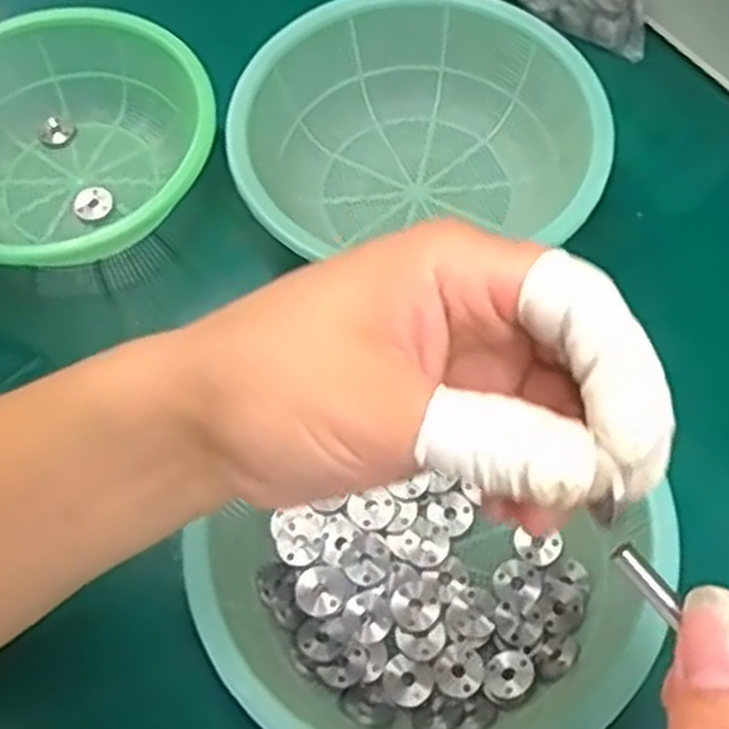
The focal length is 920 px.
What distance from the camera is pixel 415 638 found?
0.393 meters

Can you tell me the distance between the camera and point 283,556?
0.407 meters

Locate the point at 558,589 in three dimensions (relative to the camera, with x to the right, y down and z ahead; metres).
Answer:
(0.085, 0.097, 0.402)

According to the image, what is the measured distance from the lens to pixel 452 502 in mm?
422

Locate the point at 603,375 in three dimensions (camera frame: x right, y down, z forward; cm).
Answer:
(5.6, 0.2, 21.3)

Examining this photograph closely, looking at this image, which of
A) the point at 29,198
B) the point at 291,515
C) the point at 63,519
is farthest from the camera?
the point at 29,198

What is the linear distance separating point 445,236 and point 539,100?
28.4 centimetres

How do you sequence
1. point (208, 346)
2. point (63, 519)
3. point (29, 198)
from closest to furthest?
point (208, 346), point (63, 519), point (29, 198)

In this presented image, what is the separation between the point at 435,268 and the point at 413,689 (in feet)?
0.713

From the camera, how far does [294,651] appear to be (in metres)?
0.390

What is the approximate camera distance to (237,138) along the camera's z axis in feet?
1.490

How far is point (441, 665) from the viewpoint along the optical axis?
388 millimetres

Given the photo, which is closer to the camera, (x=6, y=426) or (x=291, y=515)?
(x=6, y=426)

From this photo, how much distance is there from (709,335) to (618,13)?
215 millimetres

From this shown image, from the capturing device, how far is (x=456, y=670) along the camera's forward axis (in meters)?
0.387

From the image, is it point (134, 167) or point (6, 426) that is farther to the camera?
point (134, 167)

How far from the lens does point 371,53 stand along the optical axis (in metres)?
0.517

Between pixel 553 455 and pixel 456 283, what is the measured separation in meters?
0.052

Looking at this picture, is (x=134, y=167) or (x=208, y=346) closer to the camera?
(x=208, y=346)

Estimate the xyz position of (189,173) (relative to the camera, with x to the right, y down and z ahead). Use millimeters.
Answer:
(-88, -97, 463)

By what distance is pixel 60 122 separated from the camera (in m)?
0.534

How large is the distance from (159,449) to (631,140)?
37.2 cm
